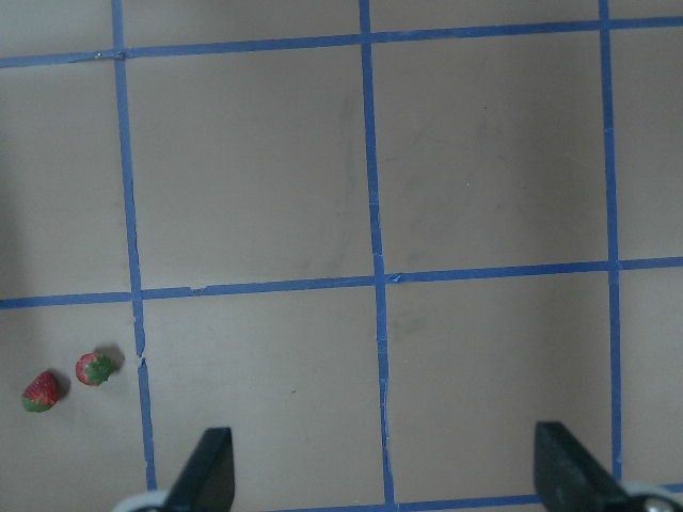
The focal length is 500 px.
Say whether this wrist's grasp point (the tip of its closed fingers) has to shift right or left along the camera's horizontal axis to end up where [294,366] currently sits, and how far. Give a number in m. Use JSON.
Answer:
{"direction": "left", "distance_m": 0.061}

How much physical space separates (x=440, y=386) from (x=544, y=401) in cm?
10.8

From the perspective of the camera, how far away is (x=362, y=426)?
50.3 cm

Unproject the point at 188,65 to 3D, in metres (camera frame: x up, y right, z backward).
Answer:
(0.186, -0.150, -0.480)

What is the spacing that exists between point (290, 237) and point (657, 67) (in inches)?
15.56

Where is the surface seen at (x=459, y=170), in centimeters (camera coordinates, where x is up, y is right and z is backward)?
(8.6, 11.5, -48.7)

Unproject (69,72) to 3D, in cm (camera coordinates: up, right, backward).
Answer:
(18.1, -26.5, -47.9)

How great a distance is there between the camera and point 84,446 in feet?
1.647

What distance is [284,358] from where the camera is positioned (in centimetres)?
49.8

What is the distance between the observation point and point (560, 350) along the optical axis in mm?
499

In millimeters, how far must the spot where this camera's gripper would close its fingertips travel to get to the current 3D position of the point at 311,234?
343

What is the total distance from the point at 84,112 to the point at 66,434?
32.3 centimetres

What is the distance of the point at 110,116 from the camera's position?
482 mm

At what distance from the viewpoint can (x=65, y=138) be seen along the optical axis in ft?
1.585

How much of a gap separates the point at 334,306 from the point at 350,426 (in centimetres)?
12.4

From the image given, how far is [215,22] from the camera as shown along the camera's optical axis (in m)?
0.477

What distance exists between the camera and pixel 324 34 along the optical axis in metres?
0.478

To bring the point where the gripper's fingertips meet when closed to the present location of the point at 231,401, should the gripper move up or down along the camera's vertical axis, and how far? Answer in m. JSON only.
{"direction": "down", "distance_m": 0.088}

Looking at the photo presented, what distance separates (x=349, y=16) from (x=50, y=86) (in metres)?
0.298

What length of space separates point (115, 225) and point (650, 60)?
0.548 metres

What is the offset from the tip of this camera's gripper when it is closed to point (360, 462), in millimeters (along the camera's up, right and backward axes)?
(-151, 5, -345)

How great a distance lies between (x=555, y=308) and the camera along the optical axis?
0.496 m
